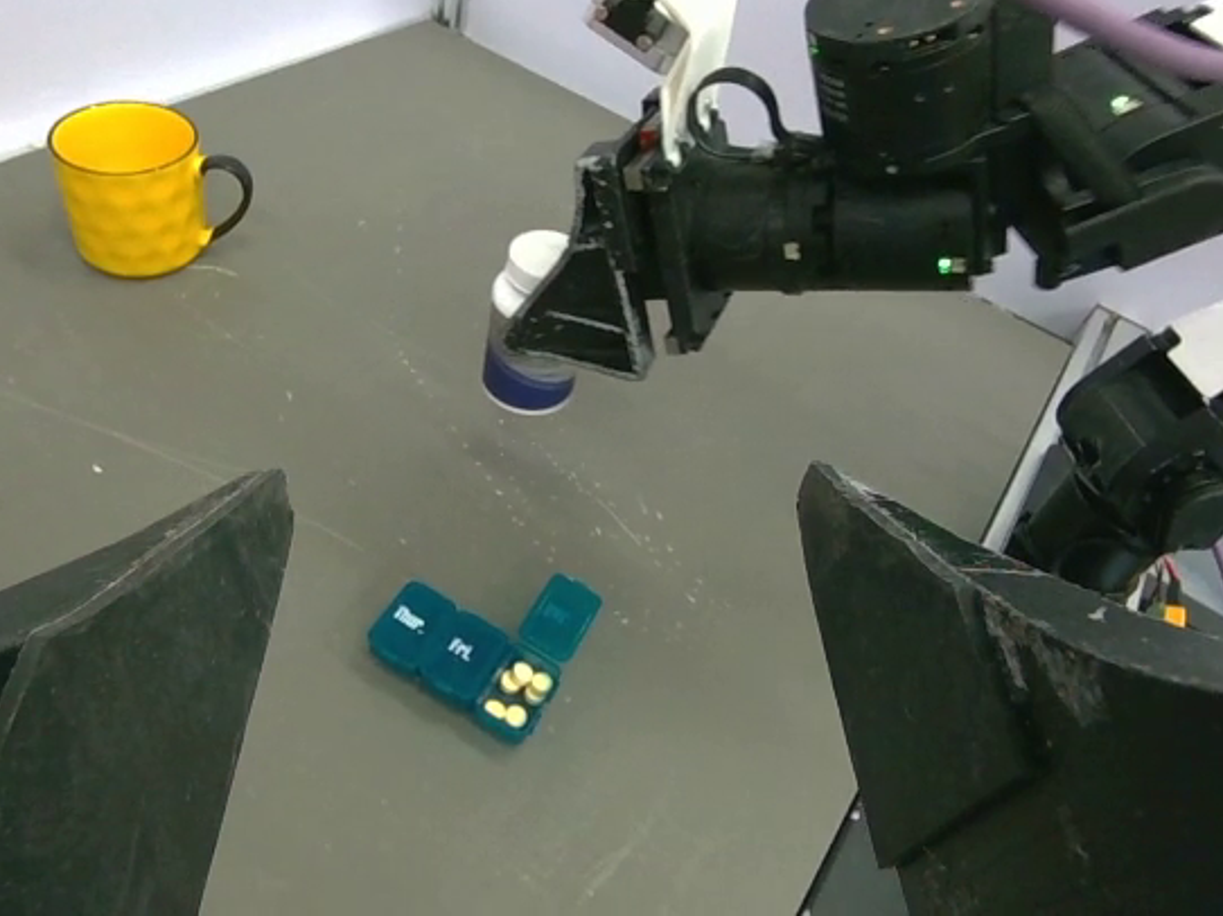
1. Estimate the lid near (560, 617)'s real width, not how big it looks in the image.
2.7 cm
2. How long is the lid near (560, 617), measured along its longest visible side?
4.0 cm
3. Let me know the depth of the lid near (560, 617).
42.9 cm
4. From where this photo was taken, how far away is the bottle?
44.9 cm
